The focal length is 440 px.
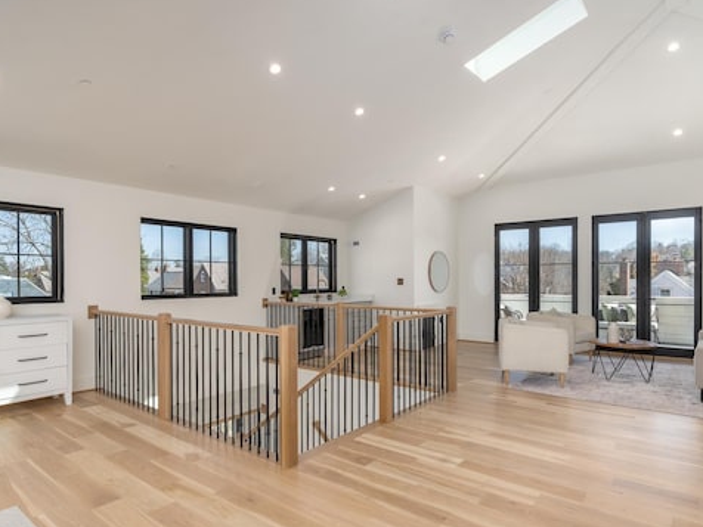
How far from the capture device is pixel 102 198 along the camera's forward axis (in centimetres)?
540

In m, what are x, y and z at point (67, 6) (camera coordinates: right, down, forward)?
(-1.85, -1.67, 2.88)

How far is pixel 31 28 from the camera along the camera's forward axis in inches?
117

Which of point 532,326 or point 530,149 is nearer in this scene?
point 532,326

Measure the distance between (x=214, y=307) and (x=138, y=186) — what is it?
2.03 metres

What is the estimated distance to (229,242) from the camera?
694cm

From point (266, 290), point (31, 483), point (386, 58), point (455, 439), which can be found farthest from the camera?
point (266, 290)

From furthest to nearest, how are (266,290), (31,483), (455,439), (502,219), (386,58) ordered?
(502,219), (266,290), (386,58), (455,439), (31,483)

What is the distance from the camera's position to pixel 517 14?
4044 millimetres

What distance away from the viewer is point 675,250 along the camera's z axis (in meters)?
7.43

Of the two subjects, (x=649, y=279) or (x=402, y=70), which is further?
(x=649, y=279)

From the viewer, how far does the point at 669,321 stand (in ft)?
24.4

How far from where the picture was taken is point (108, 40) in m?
3.23

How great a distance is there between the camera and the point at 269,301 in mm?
7268

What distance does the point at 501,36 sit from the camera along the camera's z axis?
429 cm

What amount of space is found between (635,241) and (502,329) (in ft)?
12.9

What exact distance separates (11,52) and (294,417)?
3.30 metres

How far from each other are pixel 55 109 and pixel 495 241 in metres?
7.69

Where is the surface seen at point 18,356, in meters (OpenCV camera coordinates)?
(-3.25, 0.91, 4.16)

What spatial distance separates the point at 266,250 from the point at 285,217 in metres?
0.74

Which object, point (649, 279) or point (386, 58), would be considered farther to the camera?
point (649, 279)

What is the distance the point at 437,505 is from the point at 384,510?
1.03 ft

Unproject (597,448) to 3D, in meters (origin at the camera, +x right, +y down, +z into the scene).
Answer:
(1.89, 1.43, 3.39)
